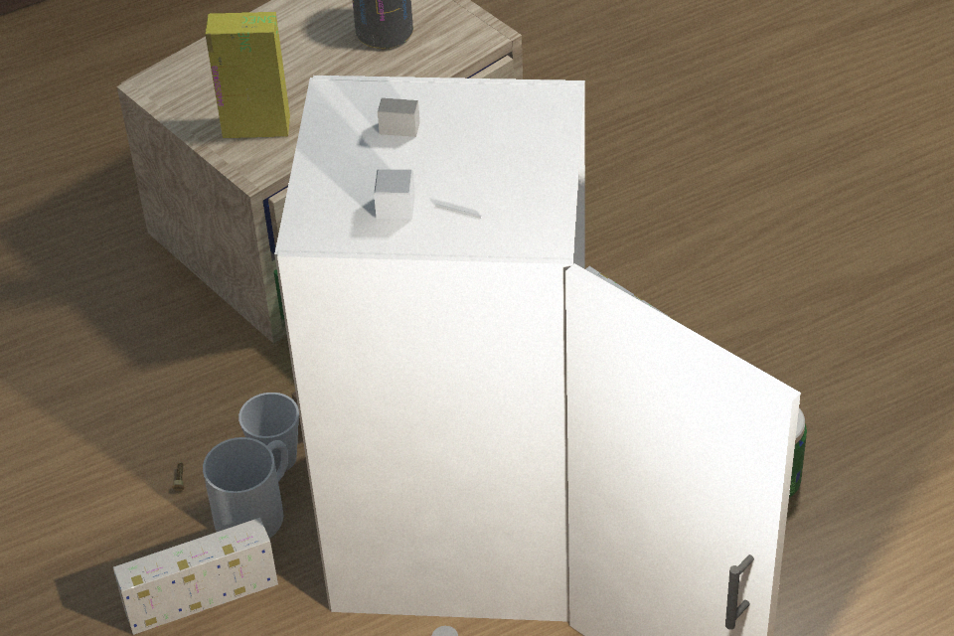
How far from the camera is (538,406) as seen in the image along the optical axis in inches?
91.07

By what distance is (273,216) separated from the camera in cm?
278.3

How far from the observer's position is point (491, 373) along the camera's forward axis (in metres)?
2.278

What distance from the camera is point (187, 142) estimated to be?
9.248 feet

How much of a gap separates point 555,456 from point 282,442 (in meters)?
0.479

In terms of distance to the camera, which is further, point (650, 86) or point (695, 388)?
point (650, 86)

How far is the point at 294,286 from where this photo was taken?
2203mm

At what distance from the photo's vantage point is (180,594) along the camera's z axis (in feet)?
8.520

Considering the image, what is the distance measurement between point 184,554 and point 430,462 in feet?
1.246

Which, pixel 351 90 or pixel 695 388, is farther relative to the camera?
pixel 351 90

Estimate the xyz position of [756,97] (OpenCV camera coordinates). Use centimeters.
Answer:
(43.4, -34.1, 326.4)

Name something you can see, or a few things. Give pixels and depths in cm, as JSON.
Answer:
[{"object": "mug", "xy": [242, 474], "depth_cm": 273.7}]

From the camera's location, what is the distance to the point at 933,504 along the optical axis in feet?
8.882

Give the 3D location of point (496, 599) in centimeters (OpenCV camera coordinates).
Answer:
(2.4, 34.6, 258.2)

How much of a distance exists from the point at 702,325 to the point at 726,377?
881 millimetres

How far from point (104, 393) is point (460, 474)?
0.696m

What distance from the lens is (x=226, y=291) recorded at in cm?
298.5

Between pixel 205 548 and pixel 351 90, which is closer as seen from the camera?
pixel 351 90
